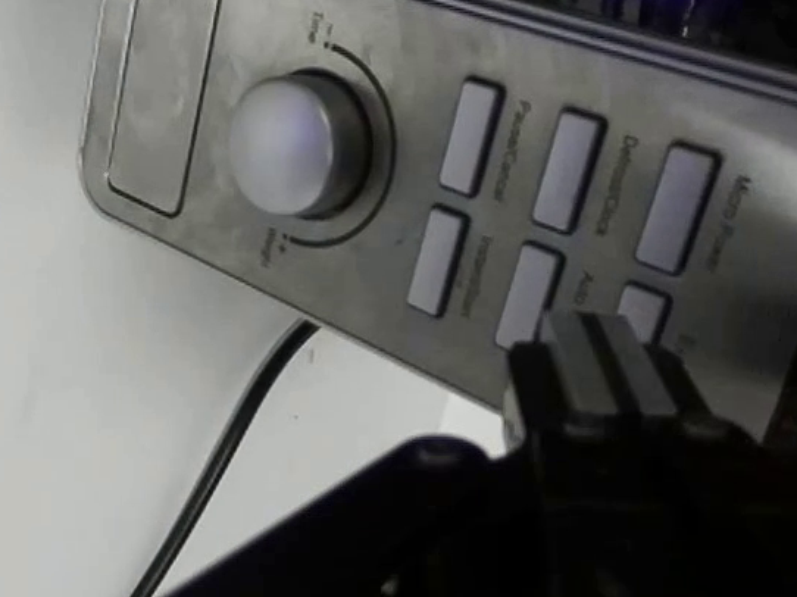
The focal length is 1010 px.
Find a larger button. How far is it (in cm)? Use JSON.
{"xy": [688, 168], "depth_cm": 17.7}
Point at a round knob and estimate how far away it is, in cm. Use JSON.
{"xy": [296, 131], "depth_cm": 20.9}
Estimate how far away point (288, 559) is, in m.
0.10
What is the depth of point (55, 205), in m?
0.28
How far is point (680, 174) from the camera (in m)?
0.18
